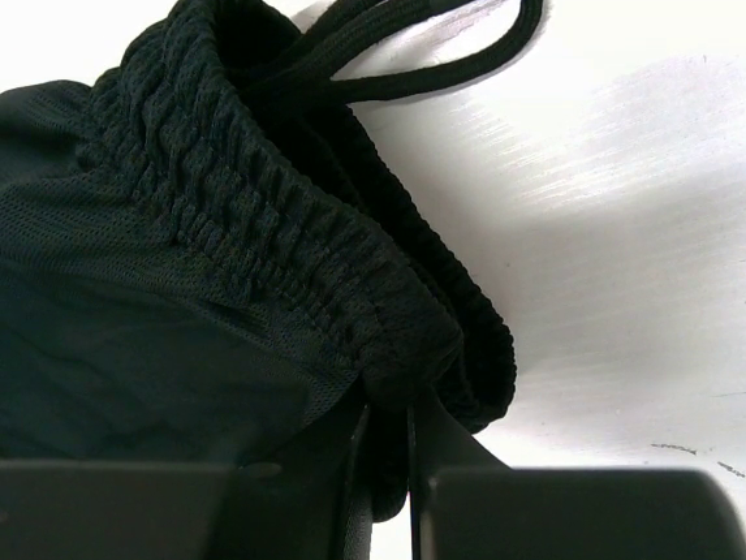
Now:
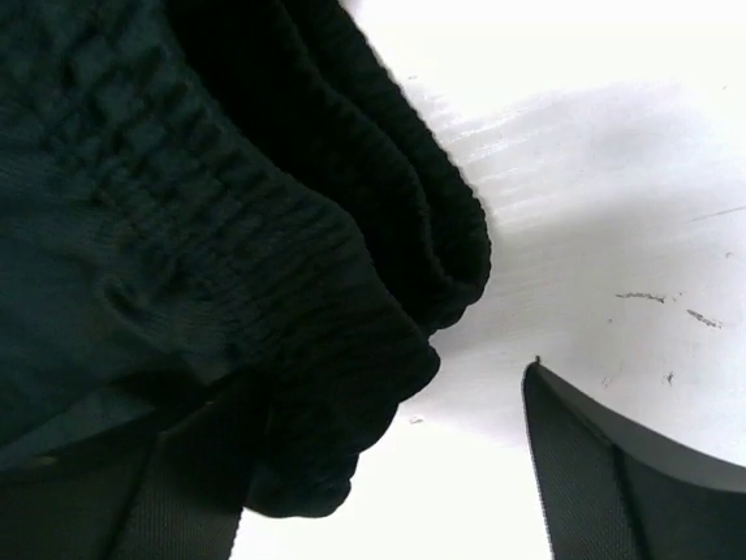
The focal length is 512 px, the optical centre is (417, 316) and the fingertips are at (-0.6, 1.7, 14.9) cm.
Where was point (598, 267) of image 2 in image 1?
[635, 422]
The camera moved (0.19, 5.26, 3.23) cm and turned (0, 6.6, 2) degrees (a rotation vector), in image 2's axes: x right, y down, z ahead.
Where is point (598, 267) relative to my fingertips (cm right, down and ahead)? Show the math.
Match in image 1: (635, 422)
Lens distortion: small
With the camera's turn undone = (635, 422) rotated by (0, -6.6, -2) degrees = (572, 411)
Disparity in y = 411 - 267 = 144 px
Pixels from centre = 411 - 316 = 95 px
Depth = (focal length · move down - pixels from centre · move ahead) / disparity = (512 · 5.26 - 95 · 3.23) / 144 = (2693.12 - 306.85) / 144 = 2386.27 / 144 = 16.6 cm
Right of the camera = (x - centre x) · depth / focal length = (598 - 417) · 16.6 / 512 = 5.9 cm
Down from the camera = (y - centre y) · depth / focal length = (267 - 316) · 16.6 / 512 = -1.6 cm
From the fingertips = (right, down, depth) - fingertips = (5.9, -1.6, 16.6) - (-0.6, 1.7, 14.9) = (6.5, -3.3, 1.7) cm
If I closed now, would that point be between the fingertips? no
